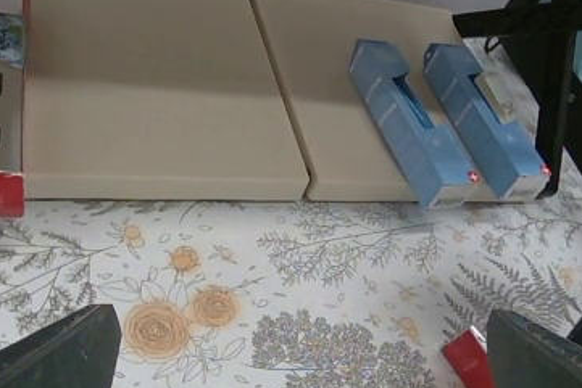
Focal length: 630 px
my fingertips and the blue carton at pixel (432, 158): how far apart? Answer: 34.7 cm
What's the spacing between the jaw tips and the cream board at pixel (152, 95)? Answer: 34.7 cm
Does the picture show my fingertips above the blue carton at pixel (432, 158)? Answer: no
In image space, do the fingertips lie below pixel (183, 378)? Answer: no
